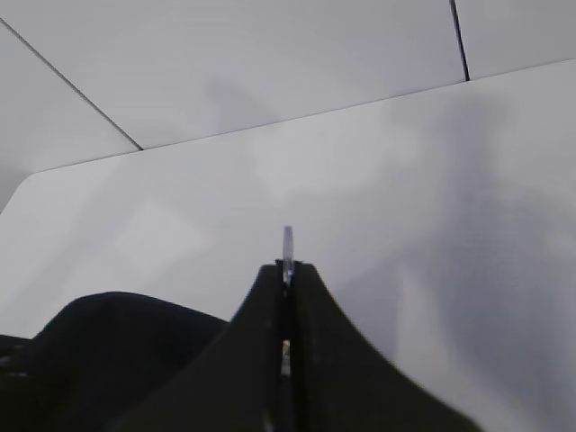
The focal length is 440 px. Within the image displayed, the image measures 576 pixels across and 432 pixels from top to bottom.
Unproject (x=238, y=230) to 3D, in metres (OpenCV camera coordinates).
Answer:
(-0.052, 0.032, 0.450)

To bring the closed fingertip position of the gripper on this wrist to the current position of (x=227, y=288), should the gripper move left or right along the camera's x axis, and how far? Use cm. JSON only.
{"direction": "left", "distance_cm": 5.8}

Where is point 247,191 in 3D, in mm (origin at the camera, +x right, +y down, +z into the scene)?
(-46, -9, 479)

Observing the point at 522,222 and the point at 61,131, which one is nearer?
the point at 522,222

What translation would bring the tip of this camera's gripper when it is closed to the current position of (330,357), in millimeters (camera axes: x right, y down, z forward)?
(8, 1, -46)

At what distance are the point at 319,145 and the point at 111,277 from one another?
0.278 m

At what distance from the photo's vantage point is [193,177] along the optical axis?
1.764 feet

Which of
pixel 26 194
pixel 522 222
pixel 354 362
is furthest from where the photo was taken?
pixel 26 194

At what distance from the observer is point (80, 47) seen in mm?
483

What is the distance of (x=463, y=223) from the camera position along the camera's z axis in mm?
337

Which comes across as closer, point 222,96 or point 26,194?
point 222,96

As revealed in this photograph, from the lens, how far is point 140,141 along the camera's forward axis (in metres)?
0.616

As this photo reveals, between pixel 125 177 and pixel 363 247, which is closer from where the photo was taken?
pixel 363 247

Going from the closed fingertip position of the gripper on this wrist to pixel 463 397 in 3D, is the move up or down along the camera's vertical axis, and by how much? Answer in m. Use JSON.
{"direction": "down", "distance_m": 0.095}

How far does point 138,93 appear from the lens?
1.737ft

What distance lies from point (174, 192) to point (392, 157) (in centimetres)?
27.2

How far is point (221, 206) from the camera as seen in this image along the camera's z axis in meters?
0.484

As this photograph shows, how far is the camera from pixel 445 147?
0.387 meters

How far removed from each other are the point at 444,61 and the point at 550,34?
85 millimetres

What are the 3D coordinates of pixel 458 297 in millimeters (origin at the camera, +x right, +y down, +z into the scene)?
(116, 68, 306)

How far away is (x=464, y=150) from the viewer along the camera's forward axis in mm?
376

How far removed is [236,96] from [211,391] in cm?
46.3

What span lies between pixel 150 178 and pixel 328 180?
0.871 ft

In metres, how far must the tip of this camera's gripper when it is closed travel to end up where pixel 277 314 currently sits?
0.031

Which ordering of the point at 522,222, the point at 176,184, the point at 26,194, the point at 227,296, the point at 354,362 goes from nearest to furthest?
1. the point at 354,362
2. the point at 522,222
3. the point at 227,296
4. the point at 176,184
5. the point at 26,194

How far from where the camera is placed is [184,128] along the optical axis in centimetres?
57.1

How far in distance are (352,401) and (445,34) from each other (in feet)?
1.272
